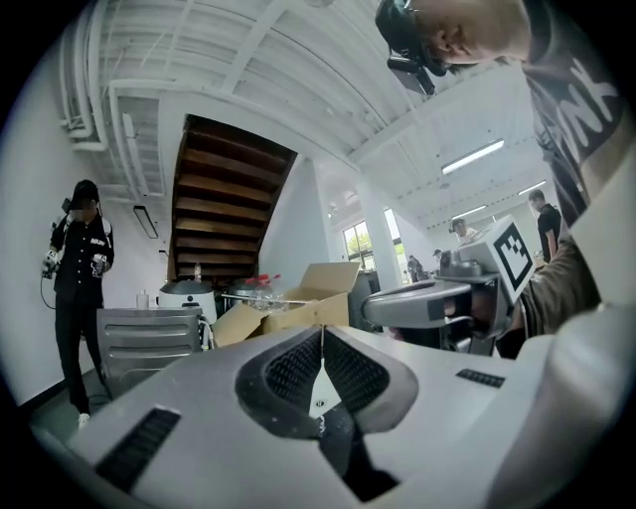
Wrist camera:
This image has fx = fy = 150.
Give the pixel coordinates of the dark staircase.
[224, 198]
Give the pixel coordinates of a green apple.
not in the image
